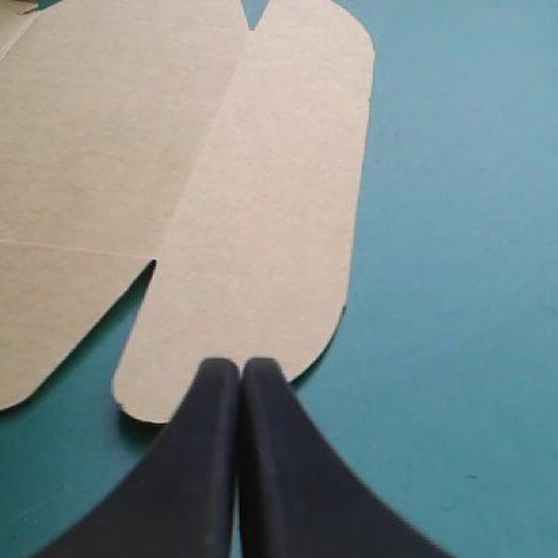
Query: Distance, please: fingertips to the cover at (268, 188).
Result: Approx. 30.5cm
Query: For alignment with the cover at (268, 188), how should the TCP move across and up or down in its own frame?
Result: Right: 2.1cm; down: 5.5cm
